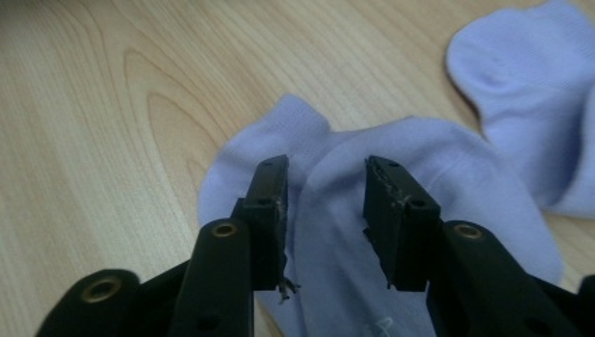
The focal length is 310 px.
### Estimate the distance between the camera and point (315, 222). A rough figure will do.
Its depth is about 99 mm.

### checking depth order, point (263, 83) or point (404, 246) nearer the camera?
Point (404, 246) is nearer.

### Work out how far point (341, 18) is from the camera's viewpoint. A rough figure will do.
Close to 150 mm.

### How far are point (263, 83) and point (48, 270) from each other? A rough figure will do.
Straight line: 113 mm.

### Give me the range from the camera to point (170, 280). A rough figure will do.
63 mm, roughly.

